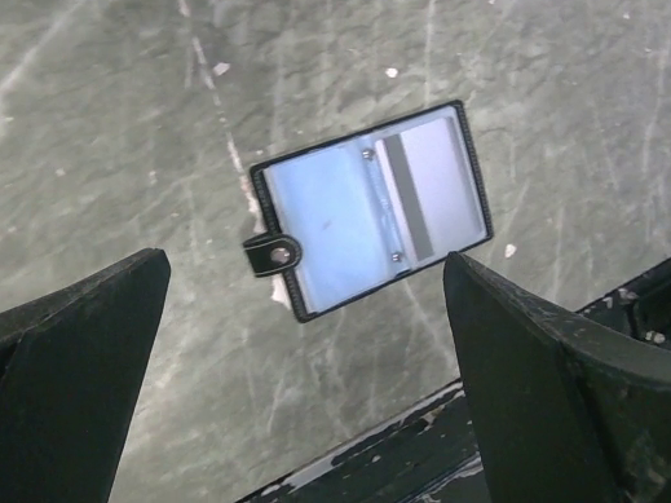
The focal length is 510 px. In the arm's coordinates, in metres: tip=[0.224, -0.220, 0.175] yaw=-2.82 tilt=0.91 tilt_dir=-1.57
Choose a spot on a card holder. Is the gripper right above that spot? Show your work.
Card holder: pixel (367, 207)
Going straight down, the gripper lands at: (228, 227)
Error right in the picture: about 0.089 m
Error up in the picture: about 0.011 m
Picture right, in the arm's axes = (cos(yaw), sin(yaw)) = (cos(-2.82), sin(-2.82)) = (-0.949, -0.316)
Picture up, in the arm's axes = (-sin(yaw), cos(yaw)) = (0.316, -0.949)
Move = error right * picture right + error up * picture up = 0.089 * (-0.949, -0.316) + 0.011 * (0.316, -0.949) = (-0.081, -0.039) m
New position = tip + move = (0.224, -0.220) + (-0.081, -0.039) = (0.143, -0.259) m
Length of the move = sqrt((-0.081)^2 + (-0.039)^2) = 0.090 m
Lined up (within 0.02 m)? 0.090 >= 0.02, so no
